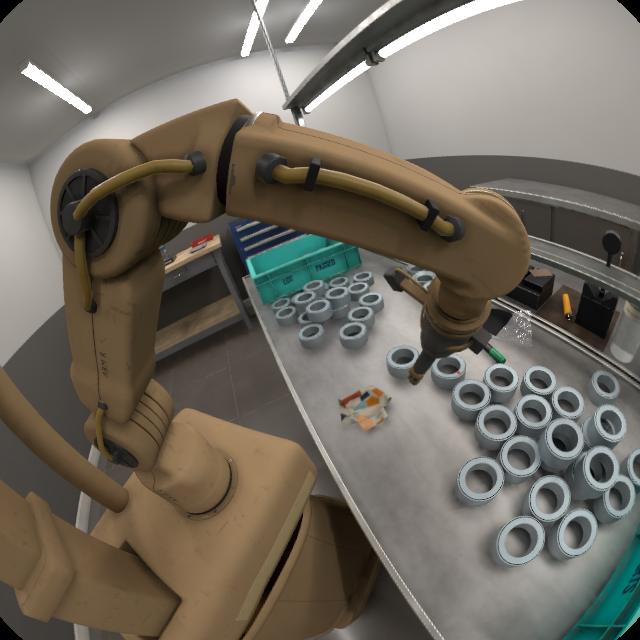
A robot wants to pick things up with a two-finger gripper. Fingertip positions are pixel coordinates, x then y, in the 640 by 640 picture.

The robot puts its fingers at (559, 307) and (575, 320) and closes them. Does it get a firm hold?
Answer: No

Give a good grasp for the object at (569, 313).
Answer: [[555, 308], [575, 310]]

